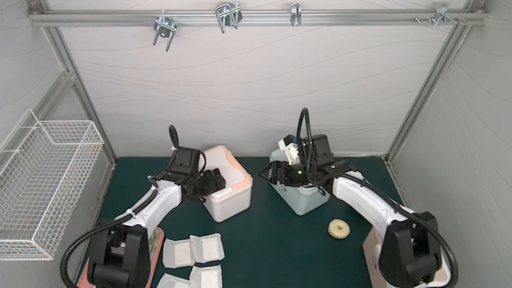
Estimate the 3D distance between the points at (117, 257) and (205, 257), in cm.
44.5
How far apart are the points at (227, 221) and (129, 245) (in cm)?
56.1
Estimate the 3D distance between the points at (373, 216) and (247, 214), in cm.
54.3
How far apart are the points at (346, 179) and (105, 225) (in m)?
0.492
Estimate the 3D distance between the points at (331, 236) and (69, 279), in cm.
79.2
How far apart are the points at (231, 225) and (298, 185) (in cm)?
33.8
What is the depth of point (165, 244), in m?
0.952
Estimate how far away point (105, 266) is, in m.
0.514
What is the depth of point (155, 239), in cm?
98.6
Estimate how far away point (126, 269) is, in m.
0.505
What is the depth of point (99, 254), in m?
0.509
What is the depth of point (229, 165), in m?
1.003
